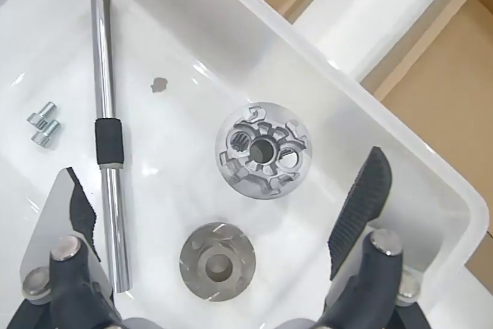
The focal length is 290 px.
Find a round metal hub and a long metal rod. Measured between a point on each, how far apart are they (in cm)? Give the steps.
Round metal hub: at (217, 260), depth: about 21.0 cm
Long metal rod: at (119, 271), depth: about 20.4 cm
Gap in the image plane: about 7.0 cm
Depth gap = 21.0 - 20.4 = 0.6 cm
Straight-line distance = sqrt(gap in the image plane^2 + depth gap^2) = sqrt(7.0^2 + 0.6^2) = 7.0 cm
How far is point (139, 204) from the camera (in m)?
0.22
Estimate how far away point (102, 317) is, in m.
0.07
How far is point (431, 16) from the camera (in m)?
0.20
